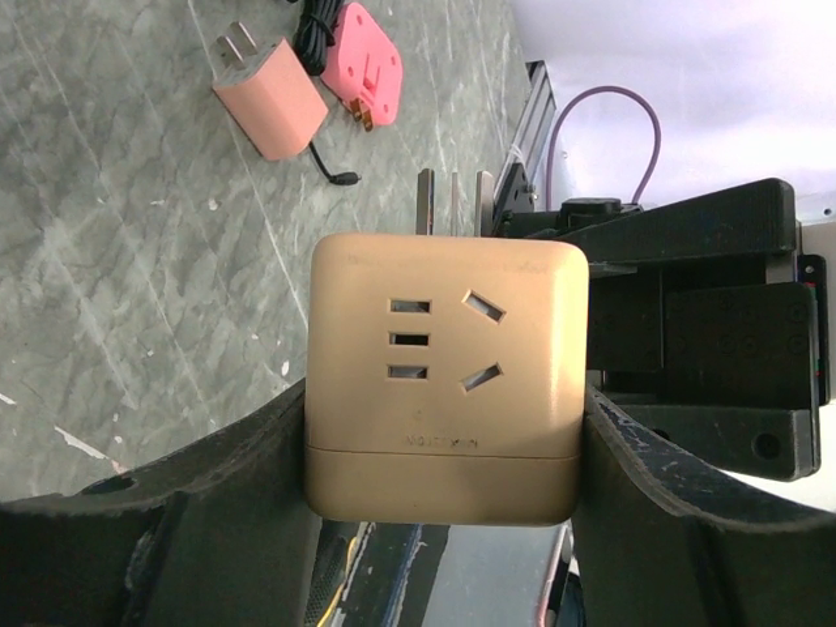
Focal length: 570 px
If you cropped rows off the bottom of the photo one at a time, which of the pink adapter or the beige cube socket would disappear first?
the beige cube socket
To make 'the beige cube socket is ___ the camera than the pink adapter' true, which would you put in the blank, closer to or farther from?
closer to
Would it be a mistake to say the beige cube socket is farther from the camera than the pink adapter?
yes
